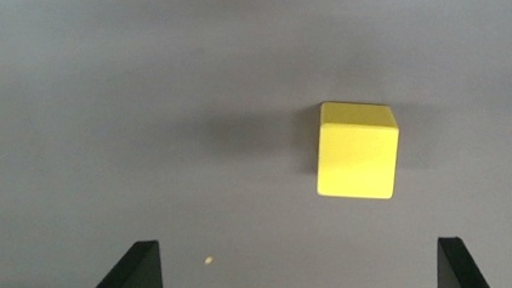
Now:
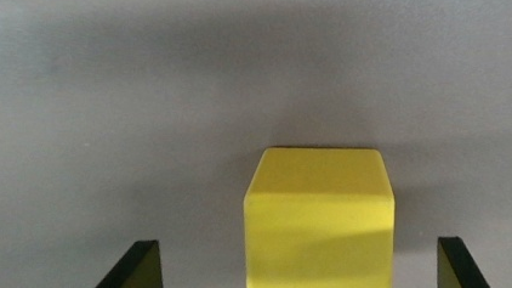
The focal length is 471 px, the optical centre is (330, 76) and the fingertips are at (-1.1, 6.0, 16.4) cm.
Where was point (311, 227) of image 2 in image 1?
[354, 141]
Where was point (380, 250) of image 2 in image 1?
[392, 154]
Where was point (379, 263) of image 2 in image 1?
[390, 160]
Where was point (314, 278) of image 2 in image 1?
[354, 169]
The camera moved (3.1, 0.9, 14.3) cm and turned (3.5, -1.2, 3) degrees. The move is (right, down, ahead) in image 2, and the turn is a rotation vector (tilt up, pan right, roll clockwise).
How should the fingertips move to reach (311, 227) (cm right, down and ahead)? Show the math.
Match in image 1: (354, 141)
Lens distortion: small
Corrected for the turn = (354, 141) rotated by (-3.5, 1.2, -3) degrees = (368, 169)
Disparity in y = 169 − 227 = -58 px
Pixels from centre = 169 − 76 = 93 px
Depth = (focal length × move down − pixels from centre × move ahead) ÷ disparity = (471 × 0.9 − 93 × 14.3) ÷ (-58) = (423.9 − 1329.9) ÷ (-58) = -906 ÷ (-58) = 15.6 cm
Right of the camera = (x − centre x) × depth ÷ focal length = (311 − 330) × 15.6 ÷ 471 = -0.6 cm
Down from the camera = (y − centre y) × depth ÷ focal length = (227 − 76) × 15.6 ÷ 471 = 5.0 cm
Offset = (right, down, depth) − fingertips = (-0.6, 5.0, 15.6) − (-1.1, 6.0, 16.4) = (0.5, -1.0, -0.8) cm
If I closed now, would that point be between the fingertips? maybe
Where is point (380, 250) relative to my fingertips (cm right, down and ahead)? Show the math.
Match in image 1: (392, 154)
Lens distortion: small
Corrected for the turn = (392, 154) rotated by (-3.5, 1.2, -3) degrees = (408, 180)
Disparity in y = 180 − 250 = -70 px
Pixels from centre = 180 − 76 = 104 px
Depth = (focal length × move down − pixels from centre × move ahead) ÷ disparity = (471 × 0.9 − 104 × 14.3) ÷ (-70) = (423.9 − 1487.2) ÷ (-70) = -1063.3 ÷ (-70) = 15.2 cm
Right of the camera = (x − centre x) × depth ÷ focal length = (380 − 330) × 15.2 ÷ 471 = 1.6 cm
Down from the camera = (y − centre y) × depth ÷ focal length = (250 − 76) × 15.2 ÷ 471 = 5.6 cm
Offset = (right, down, depth) − fingertips = (1.6, 5.6, 15.2) − (-1.1, 6.0, 16.4) = (2.7, -0.4, -1.2) cm
If I closed now, would that point be between the fingertips? maybe
